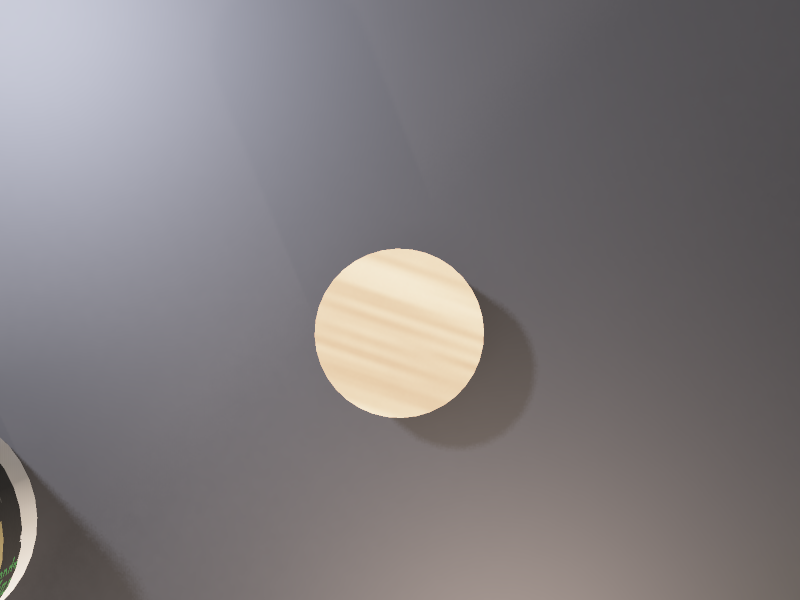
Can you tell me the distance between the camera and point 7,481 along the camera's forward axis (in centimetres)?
34.4

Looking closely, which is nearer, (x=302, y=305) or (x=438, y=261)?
(x=438, y=261)

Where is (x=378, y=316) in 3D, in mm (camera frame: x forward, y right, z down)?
(321, -5, 4)

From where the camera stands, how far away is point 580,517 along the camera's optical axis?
0.362 m

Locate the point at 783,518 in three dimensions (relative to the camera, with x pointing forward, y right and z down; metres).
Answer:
(0.362, 0.101, 0.058)

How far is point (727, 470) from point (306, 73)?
152mm

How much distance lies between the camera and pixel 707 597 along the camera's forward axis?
0.362 metres

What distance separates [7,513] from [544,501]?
5.37 inches

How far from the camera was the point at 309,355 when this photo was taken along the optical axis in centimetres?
36.1

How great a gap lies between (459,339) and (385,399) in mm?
22

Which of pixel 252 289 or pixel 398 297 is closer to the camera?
pixel 398 297

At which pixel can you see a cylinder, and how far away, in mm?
(399,333), 321 mm

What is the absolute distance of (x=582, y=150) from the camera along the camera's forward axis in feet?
1.184

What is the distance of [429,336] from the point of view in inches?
12.65

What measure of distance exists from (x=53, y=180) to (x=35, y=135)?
0.013m

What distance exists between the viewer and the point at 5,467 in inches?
13.72

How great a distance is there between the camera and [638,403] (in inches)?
14.23
